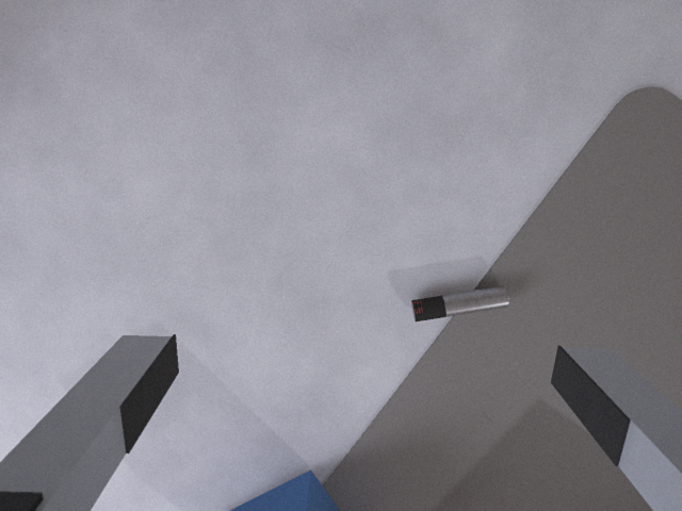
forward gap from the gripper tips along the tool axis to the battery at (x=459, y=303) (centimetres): 8.0
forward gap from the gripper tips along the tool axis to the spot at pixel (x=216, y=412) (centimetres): 9.0
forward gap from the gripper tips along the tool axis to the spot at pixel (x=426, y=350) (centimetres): 9.0
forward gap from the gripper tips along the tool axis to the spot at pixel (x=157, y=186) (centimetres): 9.7
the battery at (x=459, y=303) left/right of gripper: right
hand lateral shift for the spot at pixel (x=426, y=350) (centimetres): right 3.6
